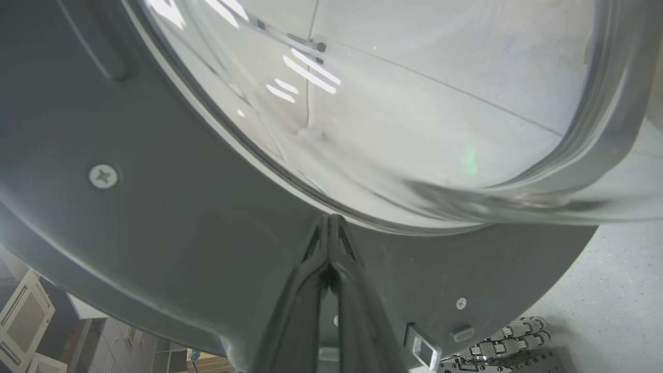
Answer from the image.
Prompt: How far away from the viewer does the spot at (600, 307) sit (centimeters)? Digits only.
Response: 37.2

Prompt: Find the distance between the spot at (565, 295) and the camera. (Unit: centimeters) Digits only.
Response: 41.3

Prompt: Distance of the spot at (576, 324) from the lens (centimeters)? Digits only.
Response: 39.2

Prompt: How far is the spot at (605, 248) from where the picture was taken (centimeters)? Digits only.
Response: 38.2

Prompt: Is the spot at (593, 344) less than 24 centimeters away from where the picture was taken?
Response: No.

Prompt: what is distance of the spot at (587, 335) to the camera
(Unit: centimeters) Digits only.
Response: 37.7

